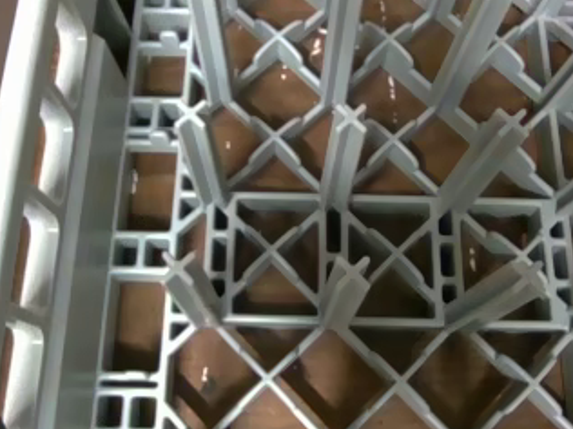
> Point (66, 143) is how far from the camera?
~22.2 centimetres
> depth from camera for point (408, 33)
~29.8 centimetres
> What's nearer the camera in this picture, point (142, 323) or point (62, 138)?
Point (62, 138)
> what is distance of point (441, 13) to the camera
~30.1 centimetres
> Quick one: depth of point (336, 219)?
~26.4 centimetres
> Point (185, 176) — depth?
~27.5 centimetres
